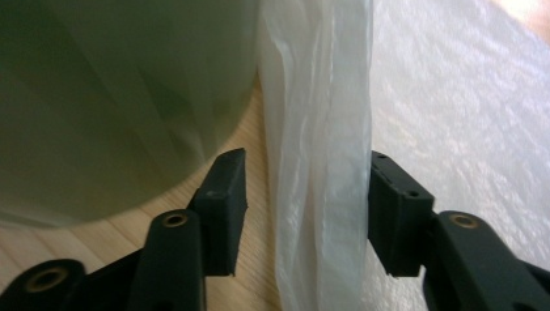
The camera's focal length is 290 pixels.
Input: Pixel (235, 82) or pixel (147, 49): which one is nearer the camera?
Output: pixel (147, 49)
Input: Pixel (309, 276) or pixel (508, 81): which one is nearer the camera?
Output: pixel (309, 276)
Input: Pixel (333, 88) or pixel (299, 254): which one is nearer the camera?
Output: pixel (299, 254)
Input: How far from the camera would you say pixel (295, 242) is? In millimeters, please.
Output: 89 mm
